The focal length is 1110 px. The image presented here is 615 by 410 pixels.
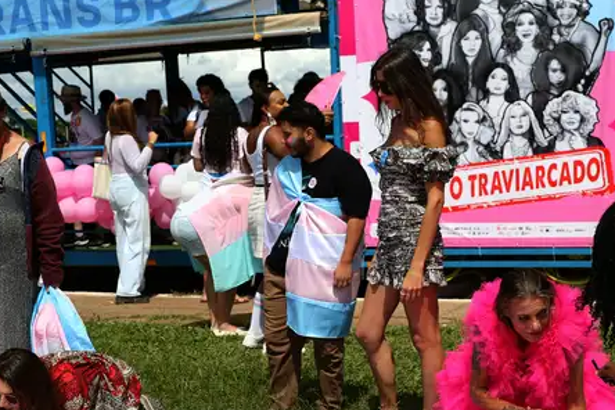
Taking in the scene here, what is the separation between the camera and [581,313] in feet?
13.8

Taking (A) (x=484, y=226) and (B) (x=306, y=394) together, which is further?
(A) (x=484, y=226)

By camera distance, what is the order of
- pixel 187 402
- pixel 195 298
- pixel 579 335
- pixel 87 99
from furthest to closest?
pixel 87 99 > pixel 195 298 > pixel 187 402 > pixel 579 335

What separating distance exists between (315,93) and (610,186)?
232 cm

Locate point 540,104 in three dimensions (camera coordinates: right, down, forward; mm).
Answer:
(1791, -773, 8421)

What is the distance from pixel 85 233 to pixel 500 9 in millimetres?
5203

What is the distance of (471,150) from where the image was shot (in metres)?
8.67

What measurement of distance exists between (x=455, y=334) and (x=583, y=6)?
2681mm

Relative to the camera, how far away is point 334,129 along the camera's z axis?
9.37 metres

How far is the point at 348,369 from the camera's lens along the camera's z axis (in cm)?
678

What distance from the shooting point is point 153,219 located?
1083cm

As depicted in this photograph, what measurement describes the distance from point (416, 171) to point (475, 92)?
378cm

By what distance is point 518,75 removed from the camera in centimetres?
848

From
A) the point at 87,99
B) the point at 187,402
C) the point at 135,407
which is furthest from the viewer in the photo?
the point at 87,99

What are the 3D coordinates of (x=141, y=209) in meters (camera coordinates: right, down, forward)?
(-1.44, 0.04, 9.74)

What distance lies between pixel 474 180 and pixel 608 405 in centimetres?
444

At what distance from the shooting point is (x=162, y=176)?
994 centimetres

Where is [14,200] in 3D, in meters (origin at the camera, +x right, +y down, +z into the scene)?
(-1.38, -0.02, 5.35)

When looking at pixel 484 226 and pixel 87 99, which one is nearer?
pixel 484 226

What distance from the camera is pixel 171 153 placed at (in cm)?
1216

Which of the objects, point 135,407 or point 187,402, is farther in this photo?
point 187,402

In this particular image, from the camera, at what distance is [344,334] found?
564 cm

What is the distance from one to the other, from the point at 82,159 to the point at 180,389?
17.7 feet
